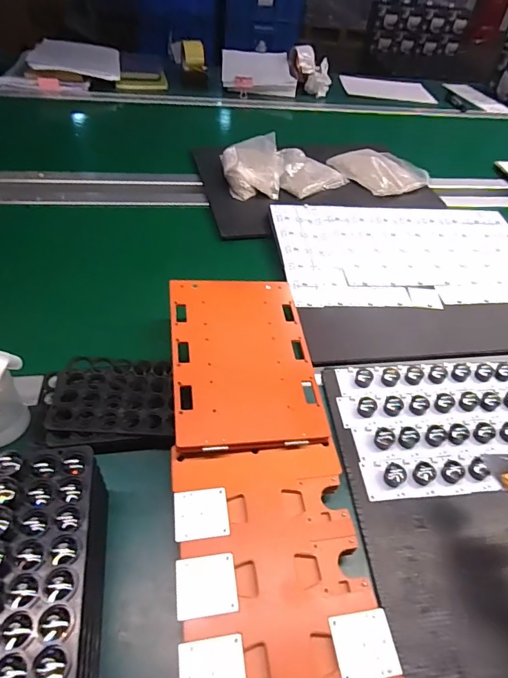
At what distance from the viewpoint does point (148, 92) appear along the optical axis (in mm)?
1210

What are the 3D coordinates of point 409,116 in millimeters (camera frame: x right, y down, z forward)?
(480, -683, 1326)

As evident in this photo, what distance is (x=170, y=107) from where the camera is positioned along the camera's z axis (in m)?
1.24

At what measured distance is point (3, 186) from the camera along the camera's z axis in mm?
779

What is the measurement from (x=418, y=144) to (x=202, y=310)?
1.19m

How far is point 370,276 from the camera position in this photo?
68.4cm

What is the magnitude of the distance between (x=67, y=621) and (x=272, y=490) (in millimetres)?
198

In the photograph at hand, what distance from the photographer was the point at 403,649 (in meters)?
0.36

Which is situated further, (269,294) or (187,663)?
(269,294)

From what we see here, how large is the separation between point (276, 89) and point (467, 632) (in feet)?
4.33

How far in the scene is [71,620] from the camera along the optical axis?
28.8cm

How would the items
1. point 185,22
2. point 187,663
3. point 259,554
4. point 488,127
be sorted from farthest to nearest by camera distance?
1. point 185,22
2. point 488,127
3. point 259,554
4. point 187,663

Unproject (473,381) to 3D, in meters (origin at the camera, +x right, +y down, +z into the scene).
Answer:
(0.293, 0.056, 0.565)

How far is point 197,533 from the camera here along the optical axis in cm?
38.1

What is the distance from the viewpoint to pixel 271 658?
1.064ft

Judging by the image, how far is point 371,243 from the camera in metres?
0.74

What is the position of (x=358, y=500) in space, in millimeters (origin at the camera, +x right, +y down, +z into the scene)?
(109, 169, 445)

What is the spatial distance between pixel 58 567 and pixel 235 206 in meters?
0.66

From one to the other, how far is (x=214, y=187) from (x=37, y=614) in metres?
0.76

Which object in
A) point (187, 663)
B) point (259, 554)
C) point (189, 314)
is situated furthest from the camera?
point (189, 314)

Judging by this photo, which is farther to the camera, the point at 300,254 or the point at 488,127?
the point at 488,127

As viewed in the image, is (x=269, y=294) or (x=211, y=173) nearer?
(x=269, y=294)

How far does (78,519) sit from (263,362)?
0.807 feet
